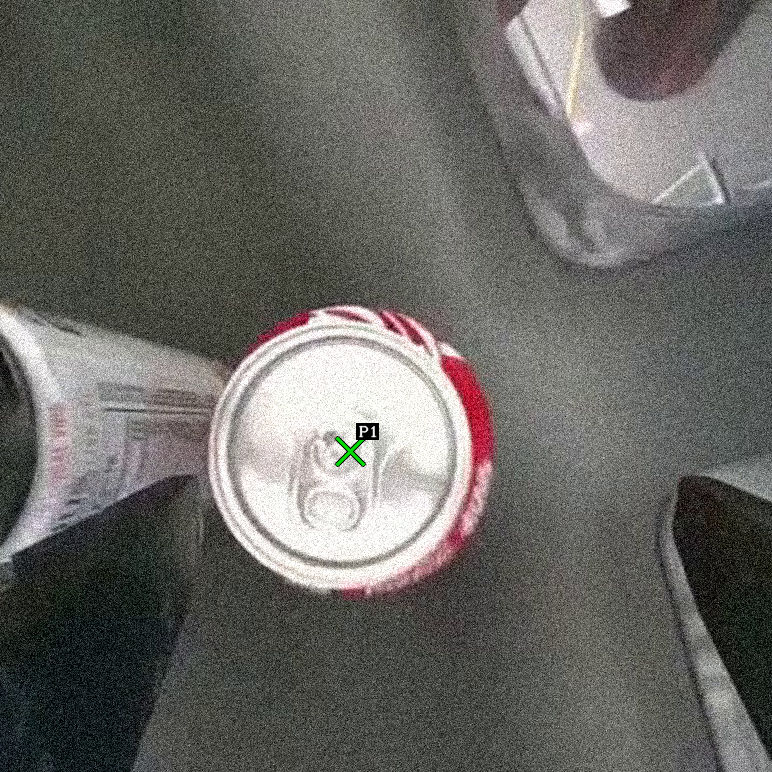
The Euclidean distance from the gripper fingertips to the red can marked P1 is 3 centimeters.
